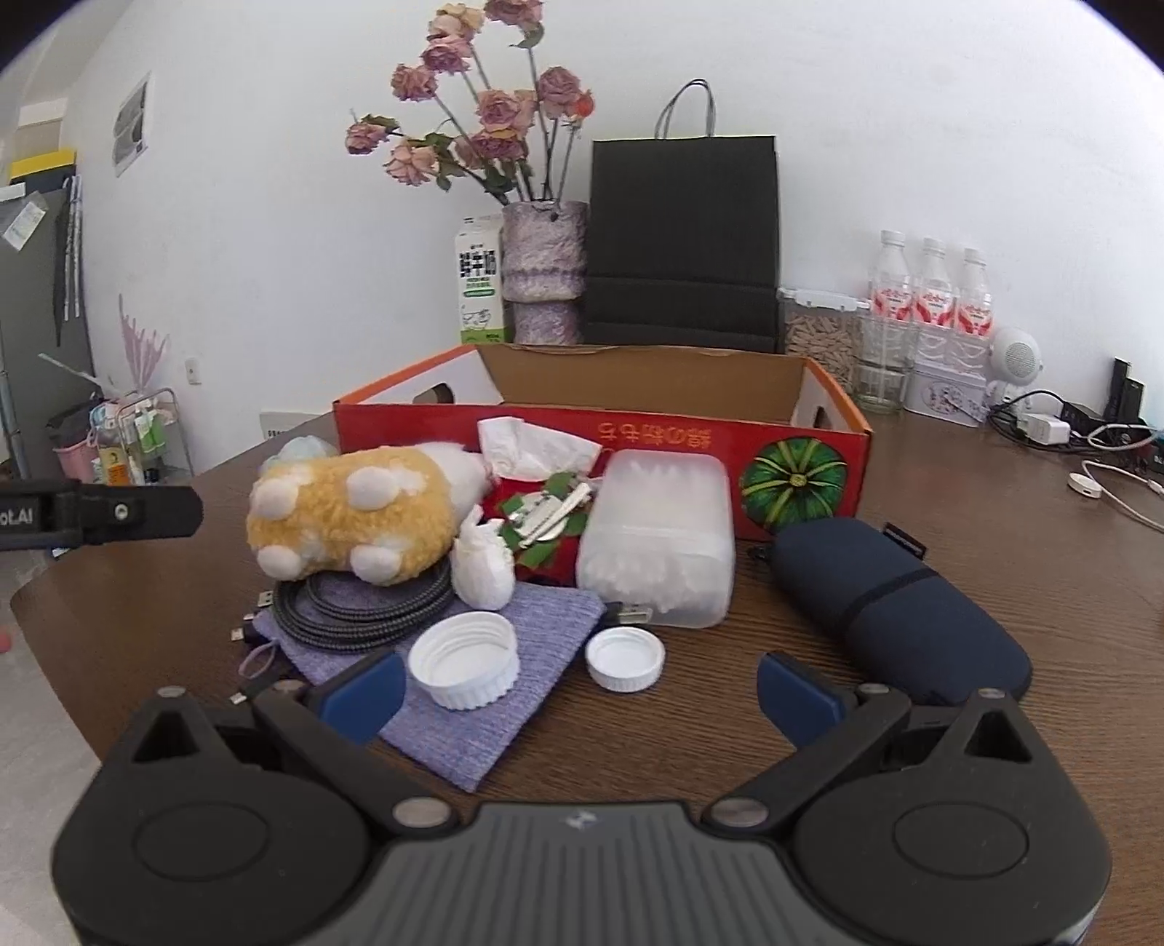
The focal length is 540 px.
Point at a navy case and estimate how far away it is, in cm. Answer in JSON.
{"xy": [903, 605], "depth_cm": 19.4}
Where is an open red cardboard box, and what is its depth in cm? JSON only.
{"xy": [655, 444], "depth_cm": 28.4}
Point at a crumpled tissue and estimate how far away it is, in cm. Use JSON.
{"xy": [532, 448], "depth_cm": 28.4}
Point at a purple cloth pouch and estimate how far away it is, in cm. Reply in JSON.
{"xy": [500, 730], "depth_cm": 17.6}
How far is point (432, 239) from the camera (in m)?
0.85
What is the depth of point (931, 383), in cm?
54.0
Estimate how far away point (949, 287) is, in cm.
54.7
